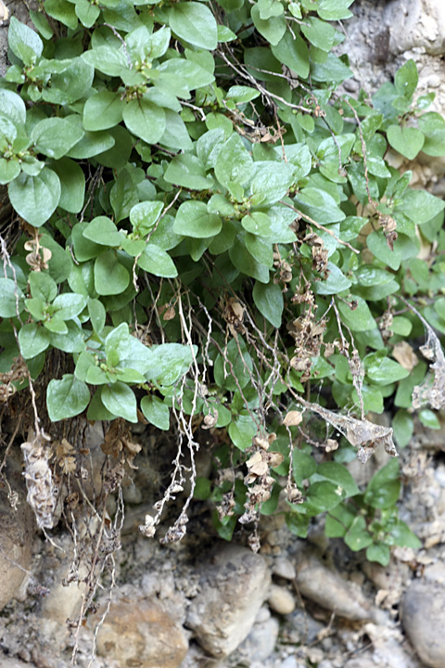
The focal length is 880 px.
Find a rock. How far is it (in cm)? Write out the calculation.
Location: (228, 598)
Endpoints: (209, 652), (246, 548)
Apparent span = √((246 − 209)² + (652 − 548)²) = 110 px
Actual span ≈ 9.1 cm
Distance = focal length × actual span / apparent span = 880 × 9.1 / 110 = 72.8 cm
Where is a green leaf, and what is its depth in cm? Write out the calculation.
Location: (35, 196)
Endpoints: (24, 218), (49, 169)
Apparent span = √((49 − 24)² + (218 − 169)²) = 55 px
Actual span ≈ 3.4 cm
Distance = focal length × actual span / apparent span = 880 × 3.4 / 55 = 54.4 cm
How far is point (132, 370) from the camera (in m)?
0.540
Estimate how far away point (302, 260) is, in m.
0.613
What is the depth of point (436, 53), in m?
0.730
